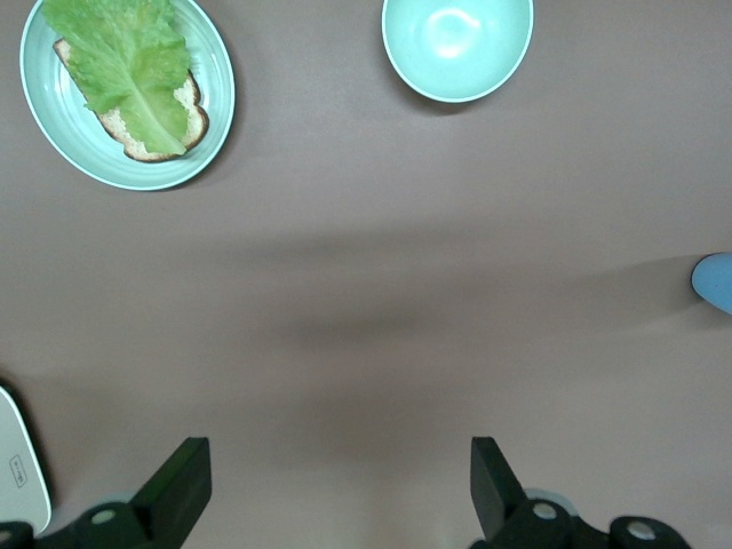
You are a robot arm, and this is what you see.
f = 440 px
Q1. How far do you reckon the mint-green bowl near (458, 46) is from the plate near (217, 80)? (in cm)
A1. Best guess: 24.0 cm.

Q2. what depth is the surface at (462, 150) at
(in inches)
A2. 18.6 in, roughly.

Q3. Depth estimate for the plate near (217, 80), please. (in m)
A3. Roughly 0.437 m from the viewpoint.

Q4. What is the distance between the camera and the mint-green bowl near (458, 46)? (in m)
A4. Looks like 0.434 m.

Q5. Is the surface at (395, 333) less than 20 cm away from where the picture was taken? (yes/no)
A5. No

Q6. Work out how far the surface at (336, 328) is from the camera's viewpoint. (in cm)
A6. I'd say 52.3 cm.

